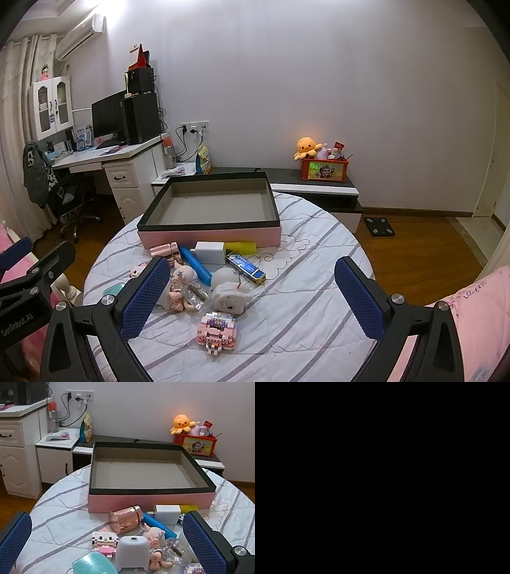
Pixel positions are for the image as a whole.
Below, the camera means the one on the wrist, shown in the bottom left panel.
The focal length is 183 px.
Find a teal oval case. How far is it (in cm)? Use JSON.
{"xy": [95, 573], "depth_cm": 20.7}
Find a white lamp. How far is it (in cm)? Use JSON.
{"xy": [132, 552], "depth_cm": 23.6}
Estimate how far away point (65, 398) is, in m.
1.510
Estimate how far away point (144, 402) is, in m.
1.441
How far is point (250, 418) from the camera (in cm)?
129.9
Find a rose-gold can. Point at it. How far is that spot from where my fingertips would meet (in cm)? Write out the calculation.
Where the fingertips would meet: at (105, 506), depth ≈ 13.1 cm
Rose-gold can: at (126, 521), depth ≈ 30.4 cm
Ahead = object depth − fingertip depth = 30.4 − 13.1 = 17.3 cm
Right of the fingertips ≈ 3.7 cm
Down from the fingertips ≈ 7.3 cm
Total distance = √(ahead² + right² + down²) = √(17.3² + 3.7² + 7.3²) = 19.1 cm
